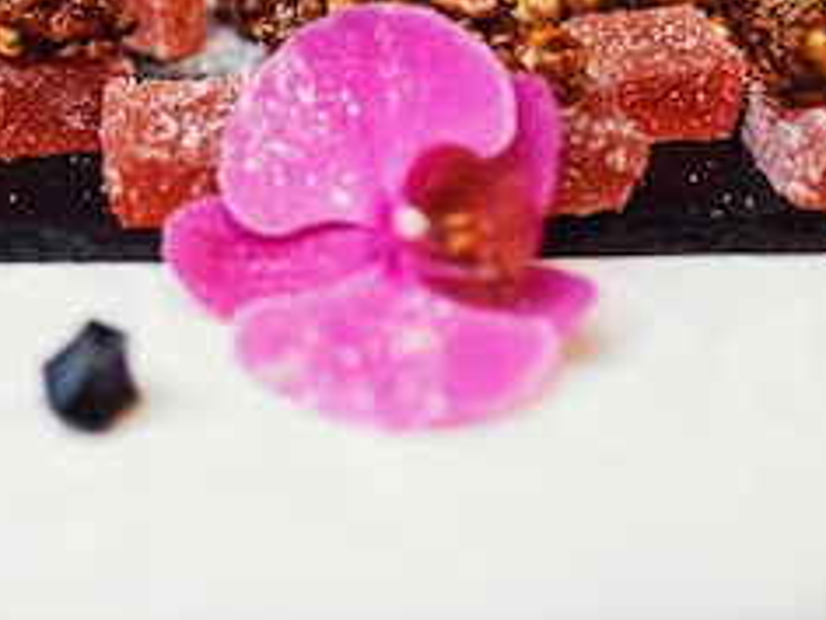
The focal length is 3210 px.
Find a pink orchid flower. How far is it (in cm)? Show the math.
Pixel: (386, 222)
Endpoints: (348, 8), (421, 425)
Span in pixels = √((421 - 348)² + (425 - 8)²) = 423 px
True span ≈ 7.4 cm
Distance from the camera = focal length × true span / span in pixels = 3210 × 7.4 / 423 = 56.2 cm
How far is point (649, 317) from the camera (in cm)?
56.0
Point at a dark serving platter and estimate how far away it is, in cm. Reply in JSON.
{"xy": [5, 211], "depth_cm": 59.4}
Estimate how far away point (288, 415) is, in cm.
53.2
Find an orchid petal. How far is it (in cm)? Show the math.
Pixel: (397, 352)
Endpoints: (236, 341), (554, 362)
Span in pixels = √((554 - 236)² + (362 - 341)²) = 319 px
True span ≈ 5.3 cm
Distance from the camera = focal length × true span / span in pixels = 3210 × 5.3 / 319 = 53.3 cm
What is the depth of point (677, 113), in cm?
61.5
